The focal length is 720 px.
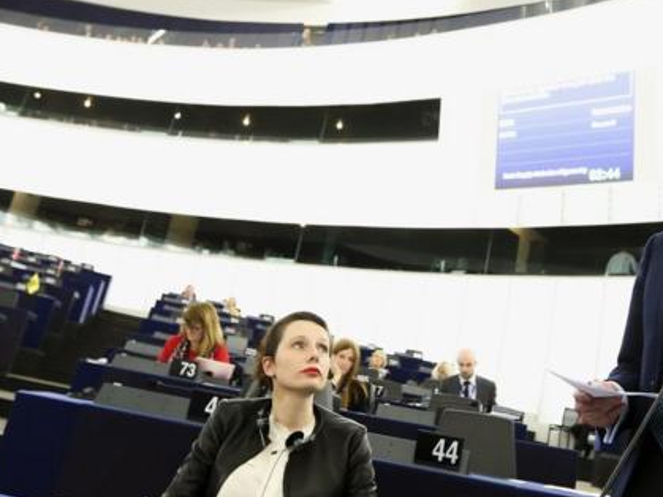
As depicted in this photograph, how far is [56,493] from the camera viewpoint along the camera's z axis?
2.89m

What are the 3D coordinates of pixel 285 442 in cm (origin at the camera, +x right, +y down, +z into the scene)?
(-12, 52, 194)

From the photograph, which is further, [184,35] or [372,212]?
[184,35]

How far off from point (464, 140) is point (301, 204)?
3.52 metres

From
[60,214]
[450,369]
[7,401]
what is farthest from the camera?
[60,214]

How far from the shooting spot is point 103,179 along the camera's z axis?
15.5 meters

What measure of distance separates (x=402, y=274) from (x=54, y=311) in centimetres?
565

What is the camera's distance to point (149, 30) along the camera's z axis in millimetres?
16679

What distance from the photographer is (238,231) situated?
1444 centimetres

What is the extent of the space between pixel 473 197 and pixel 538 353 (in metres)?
2.91

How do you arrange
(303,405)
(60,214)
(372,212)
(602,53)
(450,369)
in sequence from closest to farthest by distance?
(303,405) < (450,369) < (602,53) < (372,212) < (60,214)

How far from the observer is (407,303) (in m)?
11.9

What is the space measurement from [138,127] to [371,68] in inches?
214

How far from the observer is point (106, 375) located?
4.34 metres

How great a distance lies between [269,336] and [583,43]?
33.2 feet

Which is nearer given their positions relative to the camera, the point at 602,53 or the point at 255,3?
the point at 602,53

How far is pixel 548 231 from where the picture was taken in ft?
35.2

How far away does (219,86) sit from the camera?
15.4m

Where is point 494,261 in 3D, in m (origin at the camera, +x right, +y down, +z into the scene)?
(2.63, 0.21, 11.23)

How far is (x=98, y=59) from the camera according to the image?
16452 mm

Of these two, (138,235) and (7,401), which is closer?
(7,401)

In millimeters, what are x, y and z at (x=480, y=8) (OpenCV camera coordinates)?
(2784, -4431, 13005)

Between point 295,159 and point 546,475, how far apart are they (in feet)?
35.3
